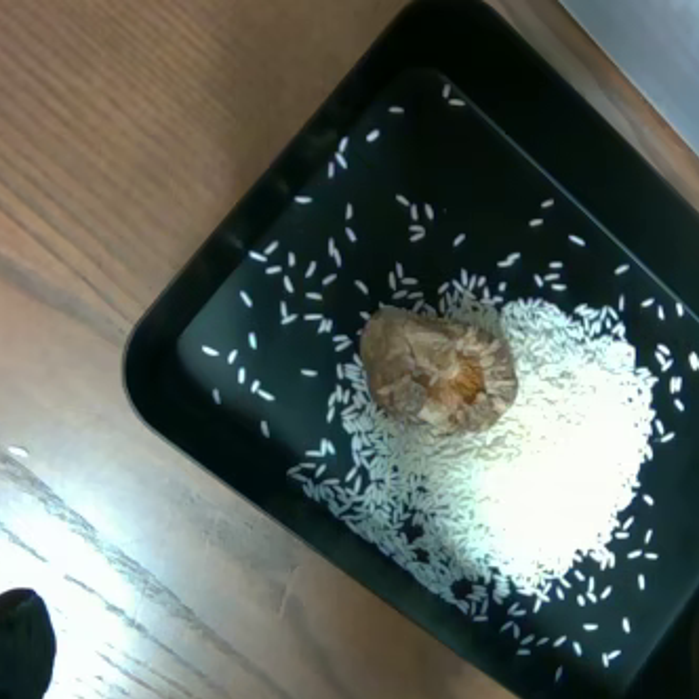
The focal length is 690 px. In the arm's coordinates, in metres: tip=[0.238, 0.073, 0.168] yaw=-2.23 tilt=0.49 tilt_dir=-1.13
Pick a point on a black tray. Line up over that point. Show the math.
Black tray: at (485, 154)
Where the gripper would land: (264, 456)
Gap right in the picture ≈ 0.089 m
Gap up in the picture ≈ 0.123 m
Picture right, in the arm's axes = (cos(yaw), sin(yaw)) = (cos(-2.23), sin(-2.23)) = (-0.612, -0.790)
Picture up, in the arm's axes = (-sin(yaw), cos(yaw)) = (0.790, -0.612)
Move = gap right × picture right + gap up × picture up = 0.089 × (-0.612, -0.790) + 0.123 × (0.790, -0.612) = (0.043, -0.146) m
New position = tip + move = (0.238, 0.073) + (0.043, -0.146) = (0.281, -0.073) m
Distance to move = √(0.043² + (-0.146)²) = 0.152 m
Lined up before moving (within 0.02 m)? 0.152 ≥ 0.02, so no
